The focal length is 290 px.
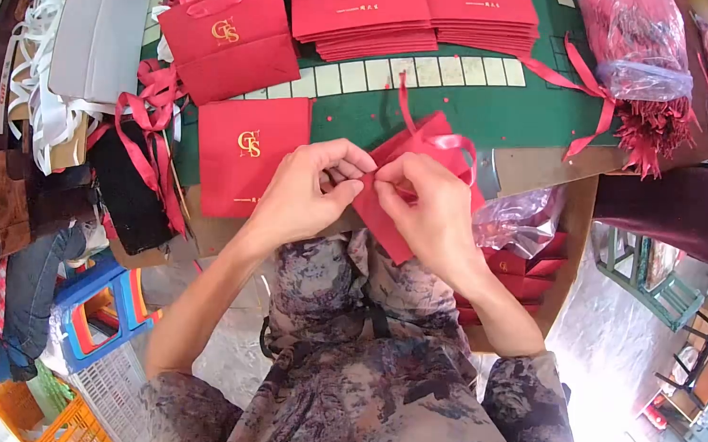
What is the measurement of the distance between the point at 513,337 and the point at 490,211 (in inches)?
18.14

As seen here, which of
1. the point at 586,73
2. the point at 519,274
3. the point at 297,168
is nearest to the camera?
the point at 297,168

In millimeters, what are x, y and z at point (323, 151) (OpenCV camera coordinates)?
(-28, -62, 255)

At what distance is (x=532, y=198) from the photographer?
0.620 meters

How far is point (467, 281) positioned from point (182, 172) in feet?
1.236

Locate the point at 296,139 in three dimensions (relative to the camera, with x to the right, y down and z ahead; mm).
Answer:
(-65, -91, 317)

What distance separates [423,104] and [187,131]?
1.018 ft

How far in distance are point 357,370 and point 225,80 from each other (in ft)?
1.212

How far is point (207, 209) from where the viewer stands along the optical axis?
1.115ft

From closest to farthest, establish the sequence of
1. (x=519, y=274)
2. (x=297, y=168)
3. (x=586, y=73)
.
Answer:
(x=297, y=168)
(x=586, y=73)
(x=519, y=274)

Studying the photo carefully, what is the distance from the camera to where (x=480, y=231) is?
2.387 feet

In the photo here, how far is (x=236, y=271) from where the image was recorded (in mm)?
244

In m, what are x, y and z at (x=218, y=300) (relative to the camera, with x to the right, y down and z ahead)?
(-0.129, 0.076, 0.251)

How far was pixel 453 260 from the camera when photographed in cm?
24.9

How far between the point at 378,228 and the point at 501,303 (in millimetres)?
162

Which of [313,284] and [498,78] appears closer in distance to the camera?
[498,78]

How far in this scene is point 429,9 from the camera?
243 millimetres

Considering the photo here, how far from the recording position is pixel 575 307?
0.920 meters

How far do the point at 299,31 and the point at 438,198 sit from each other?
216 millimetres

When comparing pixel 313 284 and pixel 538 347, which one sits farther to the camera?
pixel 313 284

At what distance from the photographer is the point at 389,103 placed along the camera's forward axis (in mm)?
334

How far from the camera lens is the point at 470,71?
0.315 m
